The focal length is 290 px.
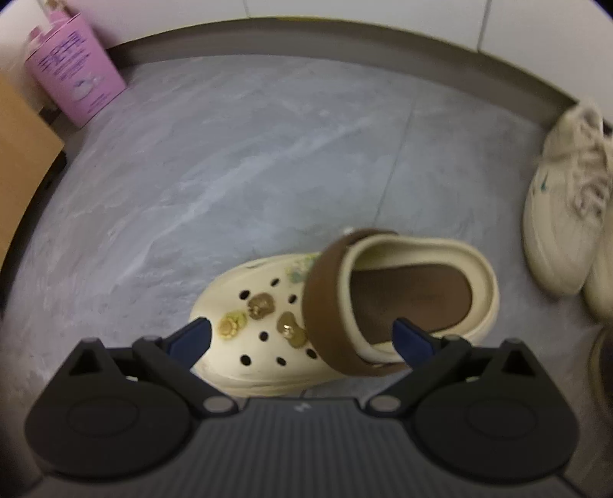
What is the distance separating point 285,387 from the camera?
6.63 inches

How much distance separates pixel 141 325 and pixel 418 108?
420 mm

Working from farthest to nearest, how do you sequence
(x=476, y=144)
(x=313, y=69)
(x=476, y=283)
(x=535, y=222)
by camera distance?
(x=313, y=69)
(x=476, y=144)
(x=535, y=222)
(x=476, y=283)

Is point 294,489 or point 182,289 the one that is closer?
point 294,489

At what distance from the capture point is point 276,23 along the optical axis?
0.361 metres

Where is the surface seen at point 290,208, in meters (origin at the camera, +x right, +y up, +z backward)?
(-0.014, 0.046, -0.283)

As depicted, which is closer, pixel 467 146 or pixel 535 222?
pixel 535 222

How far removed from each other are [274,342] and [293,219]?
0.141 m

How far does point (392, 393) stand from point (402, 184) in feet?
0.813

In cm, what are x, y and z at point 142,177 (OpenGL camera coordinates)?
(-22.8, 10.7, -34.4)

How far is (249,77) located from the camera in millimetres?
396

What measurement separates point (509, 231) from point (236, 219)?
0.285 m

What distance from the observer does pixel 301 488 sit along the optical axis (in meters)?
0.037

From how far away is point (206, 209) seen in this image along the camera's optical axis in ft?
0.983

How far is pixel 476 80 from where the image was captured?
12.21 inches

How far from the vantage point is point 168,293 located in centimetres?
26.8

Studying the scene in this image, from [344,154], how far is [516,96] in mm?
309

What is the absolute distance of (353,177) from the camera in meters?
0.285

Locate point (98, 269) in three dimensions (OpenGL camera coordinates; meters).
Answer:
(-0.268, -0.020, -0.298)

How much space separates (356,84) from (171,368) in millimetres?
406

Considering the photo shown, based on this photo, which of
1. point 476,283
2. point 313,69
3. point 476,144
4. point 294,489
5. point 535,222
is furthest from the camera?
point 313,69

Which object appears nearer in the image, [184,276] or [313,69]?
[184,276]

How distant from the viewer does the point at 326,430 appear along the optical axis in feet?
0.174
